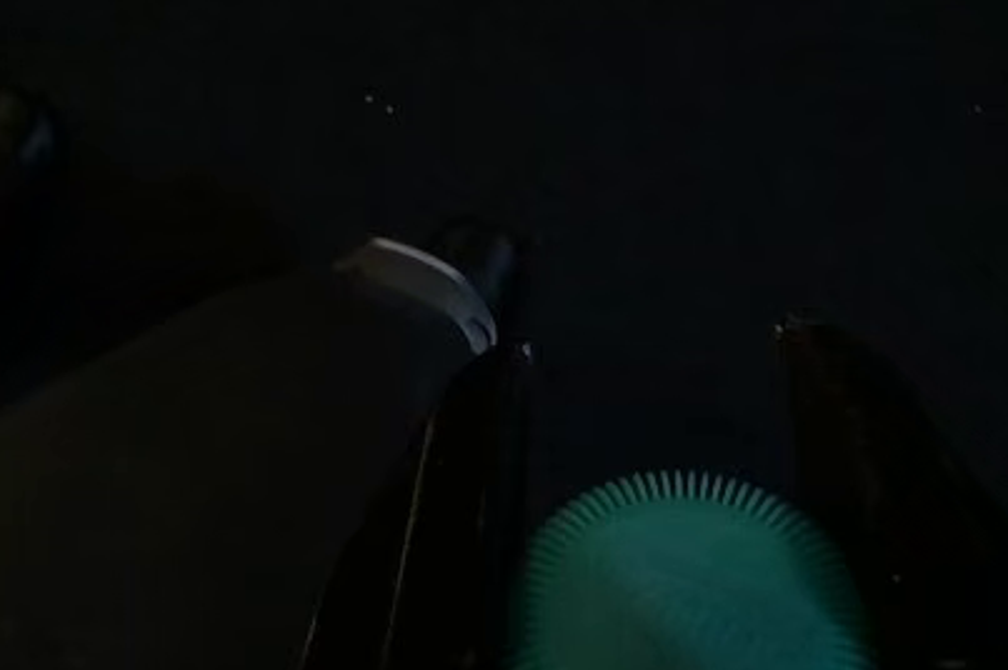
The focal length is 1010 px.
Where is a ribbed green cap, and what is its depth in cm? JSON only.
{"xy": [691, 631], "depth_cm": 7.3}
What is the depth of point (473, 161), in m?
0.589
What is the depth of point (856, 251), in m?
0.579
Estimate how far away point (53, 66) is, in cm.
60.1
